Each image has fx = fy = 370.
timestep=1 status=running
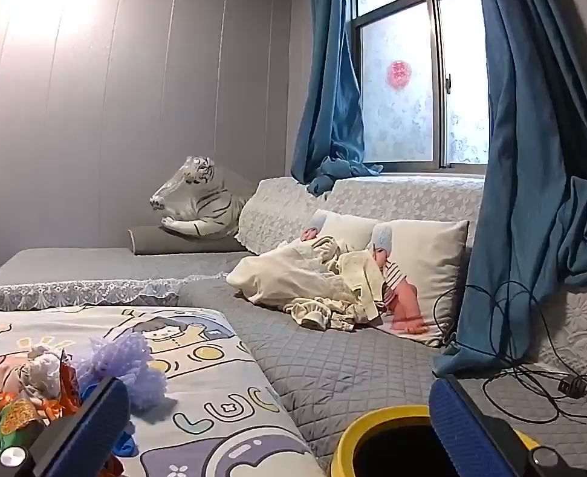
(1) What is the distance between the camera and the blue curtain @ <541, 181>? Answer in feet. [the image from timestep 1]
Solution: 3.0
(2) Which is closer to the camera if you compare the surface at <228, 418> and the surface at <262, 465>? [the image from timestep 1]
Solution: surface at <262, 465>
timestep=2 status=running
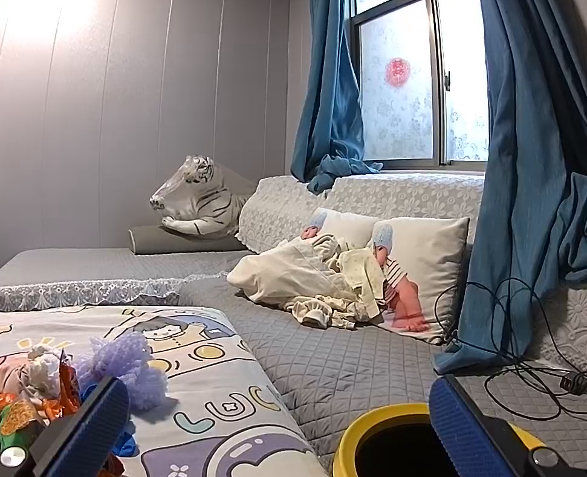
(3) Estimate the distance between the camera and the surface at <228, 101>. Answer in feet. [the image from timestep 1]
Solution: 8.3
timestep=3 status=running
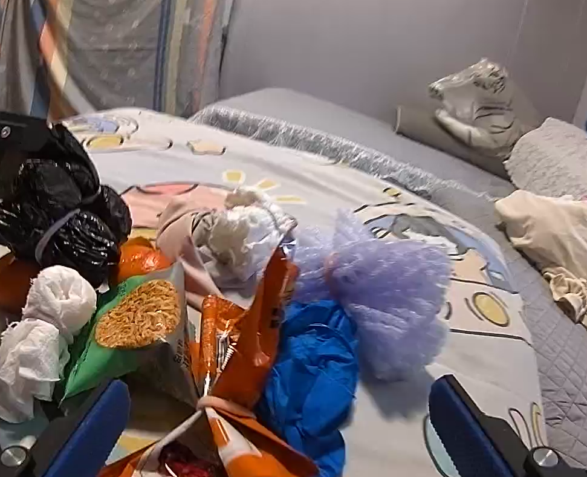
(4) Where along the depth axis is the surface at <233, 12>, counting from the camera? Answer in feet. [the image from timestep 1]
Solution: 8.0
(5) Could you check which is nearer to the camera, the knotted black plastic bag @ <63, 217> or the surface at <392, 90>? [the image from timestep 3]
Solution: knotted black plastic bag @ <63, 217>
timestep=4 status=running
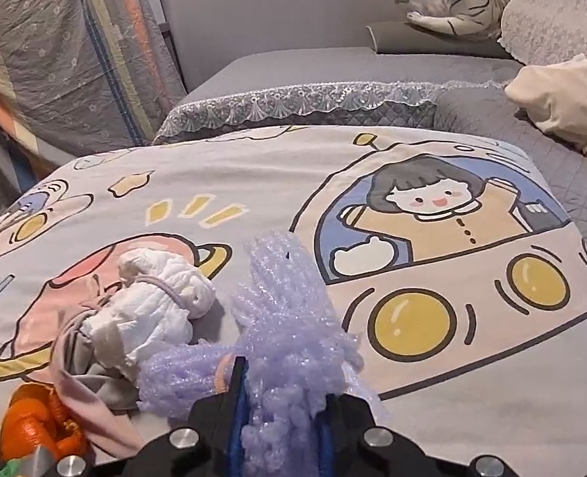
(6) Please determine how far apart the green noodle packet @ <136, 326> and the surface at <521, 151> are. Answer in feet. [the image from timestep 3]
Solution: 7.1
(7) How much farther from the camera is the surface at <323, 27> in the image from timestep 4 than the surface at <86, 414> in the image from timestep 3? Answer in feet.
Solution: 5.7
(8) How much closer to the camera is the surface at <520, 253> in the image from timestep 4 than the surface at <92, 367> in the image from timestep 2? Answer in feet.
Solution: 0.5
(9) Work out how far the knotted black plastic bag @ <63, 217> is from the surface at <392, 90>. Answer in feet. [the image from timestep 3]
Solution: 7.2
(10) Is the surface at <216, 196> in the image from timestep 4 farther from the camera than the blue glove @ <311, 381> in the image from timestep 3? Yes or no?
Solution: yes
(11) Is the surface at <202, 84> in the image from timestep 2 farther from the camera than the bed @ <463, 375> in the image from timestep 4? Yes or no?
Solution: yes
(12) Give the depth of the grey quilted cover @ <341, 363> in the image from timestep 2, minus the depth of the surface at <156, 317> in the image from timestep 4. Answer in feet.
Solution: 2.0
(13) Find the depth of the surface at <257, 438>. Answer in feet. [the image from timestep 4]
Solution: 0.3
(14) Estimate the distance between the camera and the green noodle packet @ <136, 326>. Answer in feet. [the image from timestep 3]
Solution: 0.5
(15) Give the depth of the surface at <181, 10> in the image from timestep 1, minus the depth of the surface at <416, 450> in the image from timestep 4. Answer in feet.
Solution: 7.1
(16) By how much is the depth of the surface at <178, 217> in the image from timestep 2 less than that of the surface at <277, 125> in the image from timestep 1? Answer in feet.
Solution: 1.7
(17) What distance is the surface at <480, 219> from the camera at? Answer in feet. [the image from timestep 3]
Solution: 3.2
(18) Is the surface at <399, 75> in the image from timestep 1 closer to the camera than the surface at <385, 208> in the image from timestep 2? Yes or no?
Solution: no
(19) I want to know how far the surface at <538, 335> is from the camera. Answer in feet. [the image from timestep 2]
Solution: 2.6
